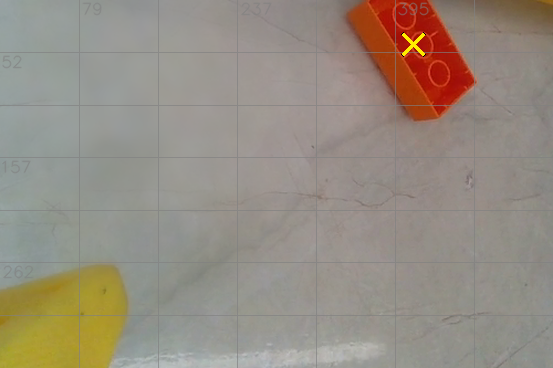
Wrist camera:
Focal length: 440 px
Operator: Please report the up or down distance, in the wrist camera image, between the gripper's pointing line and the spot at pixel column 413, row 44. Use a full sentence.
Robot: To line the gripper up with the spot at pixel column 413, row 44 in its own frame, it must move 14 mm up.
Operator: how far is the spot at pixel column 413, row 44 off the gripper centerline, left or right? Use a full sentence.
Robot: The left-right offset of the spot at pixel column 413, row 44 with respect to the end effector is 36 mm right.
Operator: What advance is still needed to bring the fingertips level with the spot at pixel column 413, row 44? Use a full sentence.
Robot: The approach depth from the fingertips to the spot at pixel column 413, row 44 is about 136 mm.
